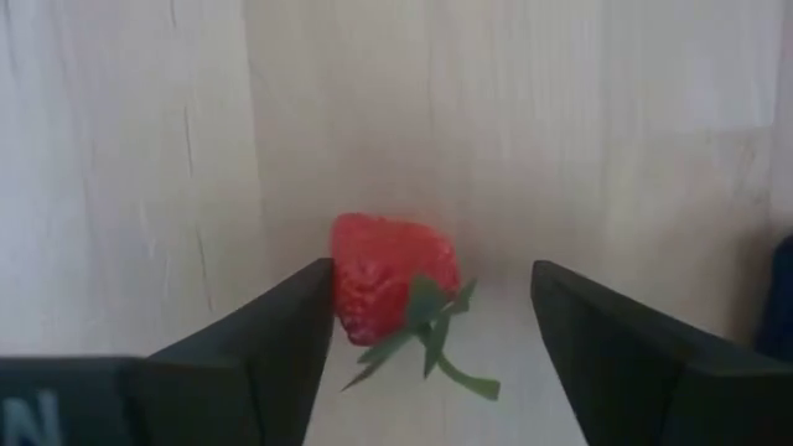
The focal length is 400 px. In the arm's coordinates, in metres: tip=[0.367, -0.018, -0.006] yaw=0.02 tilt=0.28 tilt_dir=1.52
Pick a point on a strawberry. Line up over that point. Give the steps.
Strawberry: pixel (390, 295)
Where the gripper would land: (433, 290)
Error right in the picture ~ -0.012 m
Error up in the picture ~ 0.004 m
Picture right, in the arm's axes = (cos(yaw), sin(yaw)) = (cos(0.02), sin(0.02)) = (1.000, 0.020)
Picture up, in the arm's axes = (-sin(yaw), cos(yaw)) = (-0.020, 1.000)
Move = error right * picture right + error up * picture up = -0.012 * (1.000, 0.020) + 0.004 * (-0.020, 1.000) = (-0.012, 0.004) m
Goal = tip + move = (0.367, -0.018) + (-0.012, 0.004) = (0.355, -0.014) m
Distance to move = sqrt((-0.012)**2 + 0.004**2) = 0.013 m
Lined up already (within 0.02 m)? 0.013 < 0.02, so yes
